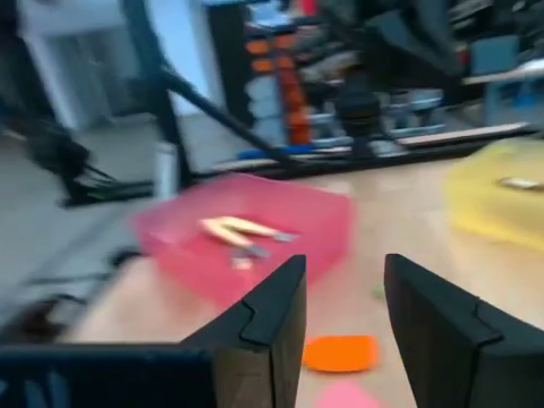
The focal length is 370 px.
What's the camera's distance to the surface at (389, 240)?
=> 17.7 inches.
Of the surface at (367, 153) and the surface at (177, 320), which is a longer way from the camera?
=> The surface at (367, 153).
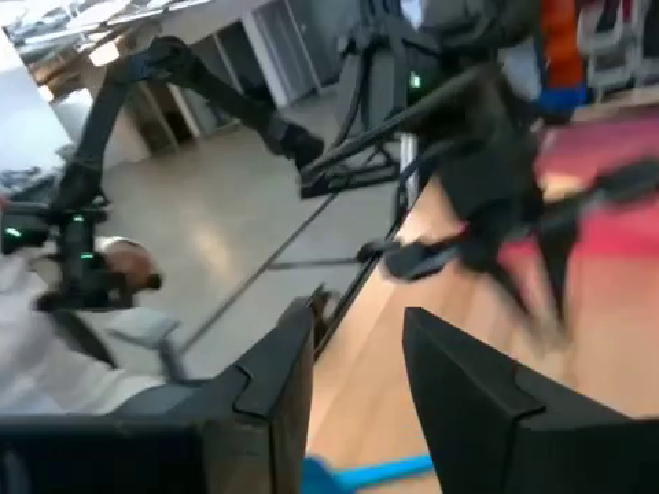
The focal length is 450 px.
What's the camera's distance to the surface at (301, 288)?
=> 90.1 inches.
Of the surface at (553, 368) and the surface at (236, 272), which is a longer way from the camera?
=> The surface at (236, 272).
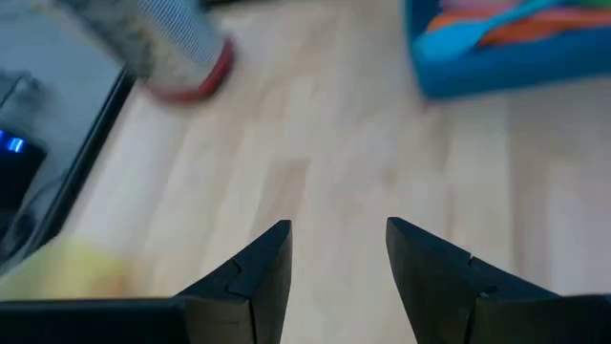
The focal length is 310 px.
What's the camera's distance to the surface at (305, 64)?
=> 15.7 inches.
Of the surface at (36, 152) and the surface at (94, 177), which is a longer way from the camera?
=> The surface at (36, 152).
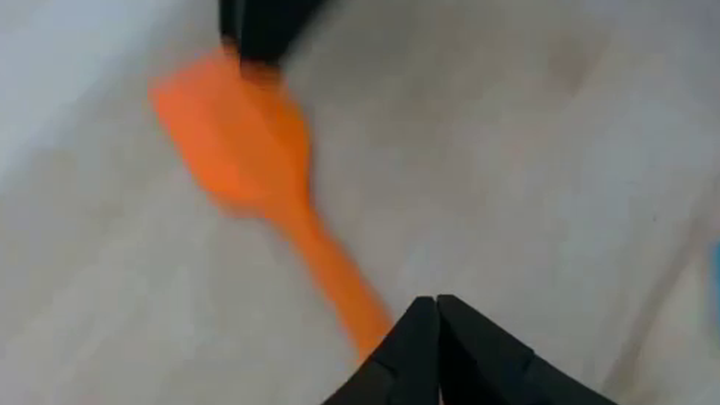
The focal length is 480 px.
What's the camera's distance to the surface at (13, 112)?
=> 6.8 inches.
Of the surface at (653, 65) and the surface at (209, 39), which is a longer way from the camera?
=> The surface at (209, 39).
